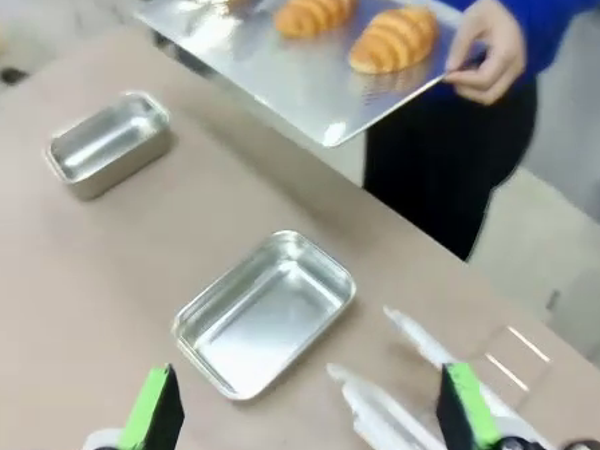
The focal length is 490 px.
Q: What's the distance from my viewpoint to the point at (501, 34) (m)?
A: 0.441 metres from the camera.
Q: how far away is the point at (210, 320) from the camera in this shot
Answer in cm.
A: Roughly 55.6 centimetres.
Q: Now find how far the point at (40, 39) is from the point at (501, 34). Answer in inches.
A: I'd say 115.2 inches.
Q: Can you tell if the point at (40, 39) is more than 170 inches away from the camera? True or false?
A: False.
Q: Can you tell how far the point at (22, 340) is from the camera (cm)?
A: It's 55.7 centimetres away.
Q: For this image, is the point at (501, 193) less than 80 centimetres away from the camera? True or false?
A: False.
